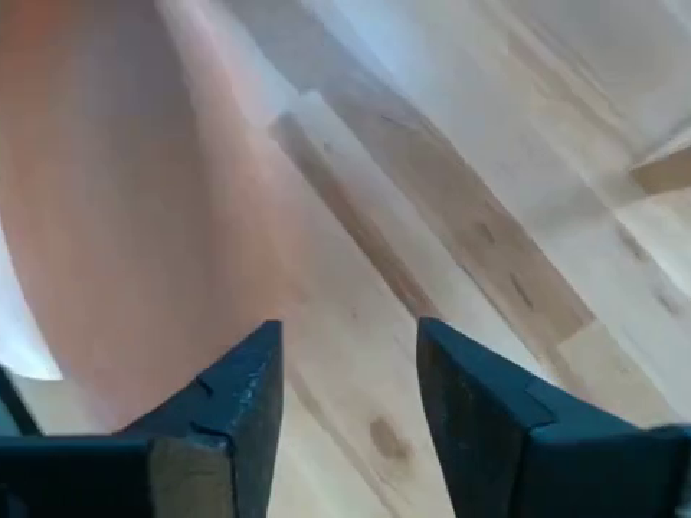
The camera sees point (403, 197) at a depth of 311mm.
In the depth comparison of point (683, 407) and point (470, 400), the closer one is point (470, 400).
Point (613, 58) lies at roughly 283mm from the camera.
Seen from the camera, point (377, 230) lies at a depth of 315mm.
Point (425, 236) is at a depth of 309mm.
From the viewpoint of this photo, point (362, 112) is 316mm away.
